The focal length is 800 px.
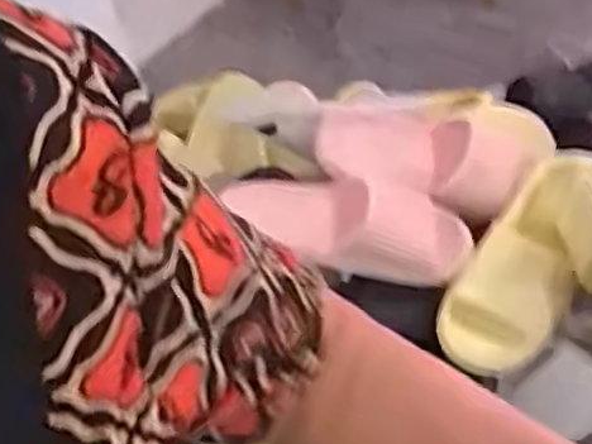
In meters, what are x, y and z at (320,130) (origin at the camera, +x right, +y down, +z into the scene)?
(0.028, -0.098, 0.872)

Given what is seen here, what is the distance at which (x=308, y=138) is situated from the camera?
88.4cm

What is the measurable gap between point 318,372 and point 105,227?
0.164 m

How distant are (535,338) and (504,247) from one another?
0.105 meters

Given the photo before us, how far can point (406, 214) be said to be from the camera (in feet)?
2.805

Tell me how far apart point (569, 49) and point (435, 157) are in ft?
4.743

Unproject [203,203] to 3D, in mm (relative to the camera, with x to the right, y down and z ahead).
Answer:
(-34, -7, 310)

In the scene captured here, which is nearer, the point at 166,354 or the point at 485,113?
the point at 166,354

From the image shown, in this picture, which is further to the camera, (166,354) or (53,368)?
(166,354)

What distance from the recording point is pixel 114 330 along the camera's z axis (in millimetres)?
247

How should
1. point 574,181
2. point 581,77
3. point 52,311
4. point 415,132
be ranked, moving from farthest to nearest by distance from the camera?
1. point 581,77
2. point 415,132
3. point 574,181
4. point 52,311

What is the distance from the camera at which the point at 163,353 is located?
0.279 m

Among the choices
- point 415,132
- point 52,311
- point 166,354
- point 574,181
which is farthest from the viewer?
point 415,132

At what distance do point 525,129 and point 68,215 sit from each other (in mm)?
774

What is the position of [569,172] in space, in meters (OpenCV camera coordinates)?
(0.280, -0.051, 0.799)

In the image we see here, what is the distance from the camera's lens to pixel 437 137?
0.877 meters

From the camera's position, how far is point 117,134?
0.797 ft

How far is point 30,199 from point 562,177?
2.243 feet

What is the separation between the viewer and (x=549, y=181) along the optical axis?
826 mm

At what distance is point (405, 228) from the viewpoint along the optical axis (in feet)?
2.779

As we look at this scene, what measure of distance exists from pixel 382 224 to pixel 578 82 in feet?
1.448

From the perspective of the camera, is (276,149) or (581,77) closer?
(276,149)

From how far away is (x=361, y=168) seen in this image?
2.818 feet
